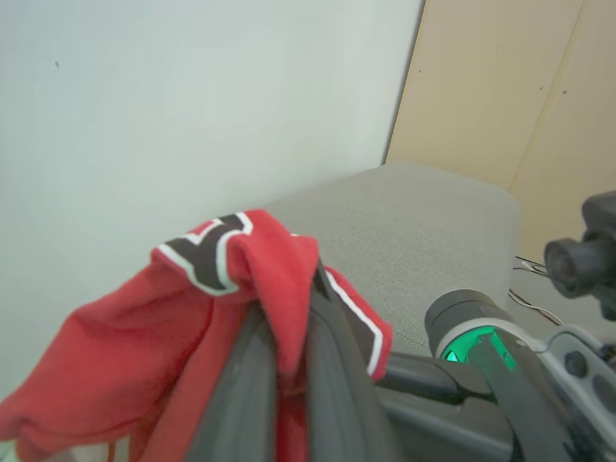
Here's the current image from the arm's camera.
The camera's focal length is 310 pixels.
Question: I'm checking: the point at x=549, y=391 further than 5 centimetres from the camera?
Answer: yes

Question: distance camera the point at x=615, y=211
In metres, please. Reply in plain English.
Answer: The distance between the lens and the point at x=615, y=211 is 0.10 metres.

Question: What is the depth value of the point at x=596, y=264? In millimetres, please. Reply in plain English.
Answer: From the lens, the point at x=596, y=264 is about 102 millimetres away.

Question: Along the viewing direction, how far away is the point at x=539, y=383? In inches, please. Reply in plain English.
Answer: Measured from the camera, the point at x=539, y=383 is 4 inches away.

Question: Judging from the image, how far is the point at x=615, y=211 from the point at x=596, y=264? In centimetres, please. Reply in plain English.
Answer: The vector from the point at x=615, y=211 to the point at x=596, y=264 has a length of 2 centimetres.

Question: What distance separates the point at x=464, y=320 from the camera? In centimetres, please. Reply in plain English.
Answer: Seen from the camera, the point at x=464, y=320 lies at a depth of 18 centimetres.

